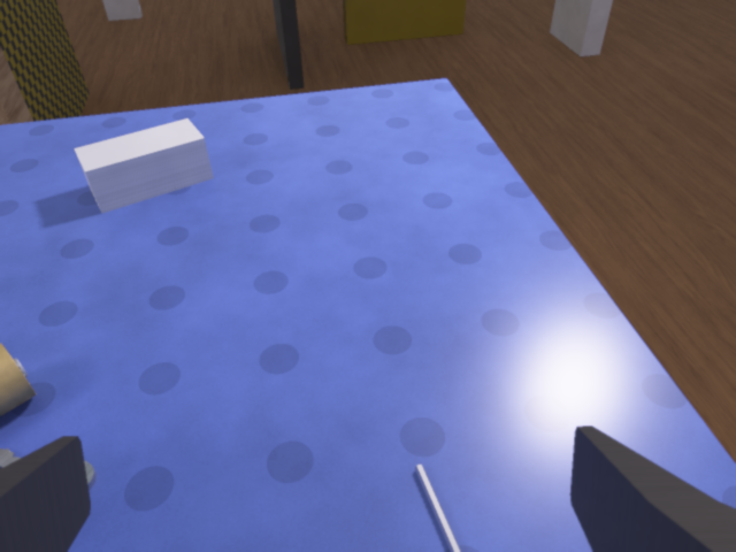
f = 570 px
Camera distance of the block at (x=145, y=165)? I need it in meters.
0.344m
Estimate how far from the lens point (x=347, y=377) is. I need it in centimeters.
24.9cm
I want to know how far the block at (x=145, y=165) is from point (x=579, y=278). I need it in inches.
10.0in
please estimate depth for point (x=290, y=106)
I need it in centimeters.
45.0cm
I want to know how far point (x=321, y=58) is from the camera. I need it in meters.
2.711m
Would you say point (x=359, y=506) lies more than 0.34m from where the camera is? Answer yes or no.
No
